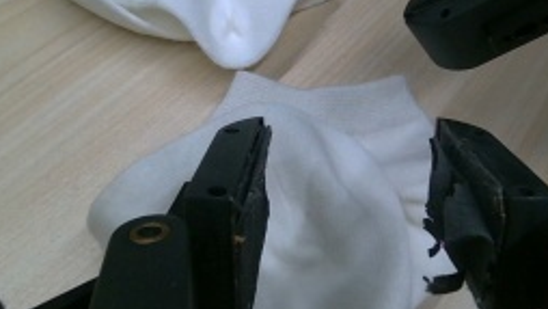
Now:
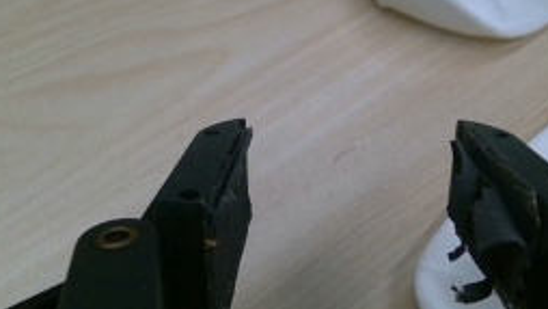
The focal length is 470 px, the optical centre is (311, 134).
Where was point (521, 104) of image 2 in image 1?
hidden
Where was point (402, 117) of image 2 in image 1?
[5, 234]
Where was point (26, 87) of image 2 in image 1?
out of view
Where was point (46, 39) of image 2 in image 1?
out of view
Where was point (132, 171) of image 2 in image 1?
out of view
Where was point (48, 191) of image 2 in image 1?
out of view
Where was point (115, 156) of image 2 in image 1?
out of view
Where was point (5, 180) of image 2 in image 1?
out of view
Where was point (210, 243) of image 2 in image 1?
on the gripper
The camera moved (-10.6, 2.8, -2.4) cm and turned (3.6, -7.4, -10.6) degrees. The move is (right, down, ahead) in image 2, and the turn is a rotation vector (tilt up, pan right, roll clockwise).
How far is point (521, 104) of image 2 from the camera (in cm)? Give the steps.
In image 1: hidden, so can't triangulate
Depth ≈ 17.3 cm
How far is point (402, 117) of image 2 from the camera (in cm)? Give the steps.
In image 1: (5, 234)
Lens distortion: small
With the camera's turn undone = (5, 234) rotated by (-3.6, 7.4, 10.6) degrees = (68, 207)
Shift in x = 68 - 402 = -334 px
Pixels from centre = 68 - 311 = -243 px
Depth = (focal length * move right - pixels from centre * move ahead) / shift = (470 * (-10.6) - (-243) * (-2.4)) / (-334) = (-4982 - 583.2) / (-334) = -5565.2 / (-334) = 16.7 cm
